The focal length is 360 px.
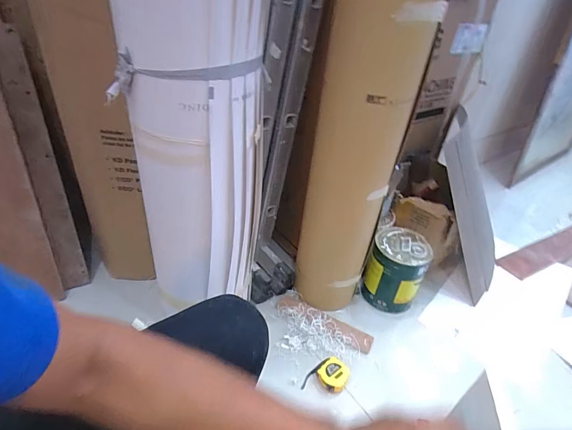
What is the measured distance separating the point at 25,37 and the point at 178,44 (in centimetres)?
36.6

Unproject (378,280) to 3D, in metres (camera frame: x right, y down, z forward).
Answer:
(0.265, 0.185, 1.041)

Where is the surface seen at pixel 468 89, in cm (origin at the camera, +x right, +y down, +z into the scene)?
(65.1, -44.8, 130.5)

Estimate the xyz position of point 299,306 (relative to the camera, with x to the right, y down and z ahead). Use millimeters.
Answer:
(38, 255, 1022)

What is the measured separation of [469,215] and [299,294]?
0.564 metres

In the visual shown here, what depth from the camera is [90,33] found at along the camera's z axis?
68.3 cm

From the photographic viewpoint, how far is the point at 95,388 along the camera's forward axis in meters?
0.308

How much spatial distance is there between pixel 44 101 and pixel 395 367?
3.511 ft

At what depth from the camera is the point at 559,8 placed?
4.522 ft

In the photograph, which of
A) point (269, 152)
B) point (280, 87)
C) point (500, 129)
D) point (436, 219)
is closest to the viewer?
point (280, 87)

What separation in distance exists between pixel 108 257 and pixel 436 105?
43.50 inches

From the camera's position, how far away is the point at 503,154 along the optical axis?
6.164 ft

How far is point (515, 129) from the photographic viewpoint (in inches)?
69.65

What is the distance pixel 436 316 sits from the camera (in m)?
1.089

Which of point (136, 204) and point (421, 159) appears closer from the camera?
point (136, 204)

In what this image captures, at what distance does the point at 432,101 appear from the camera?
1163 millimetres

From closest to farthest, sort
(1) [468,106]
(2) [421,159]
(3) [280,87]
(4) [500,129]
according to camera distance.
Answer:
(3) [280,87] → (2) [421,159] → (1) [468,106] → (4) [500,129]

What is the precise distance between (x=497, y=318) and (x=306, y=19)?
3.254 ft

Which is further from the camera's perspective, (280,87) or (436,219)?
(436,219)

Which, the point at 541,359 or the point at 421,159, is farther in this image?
the point at 421,159

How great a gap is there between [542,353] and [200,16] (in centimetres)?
118.1

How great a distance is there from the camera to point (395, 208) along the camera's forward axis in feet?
3.742

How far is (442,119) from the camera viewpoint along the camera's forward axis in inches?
48.61
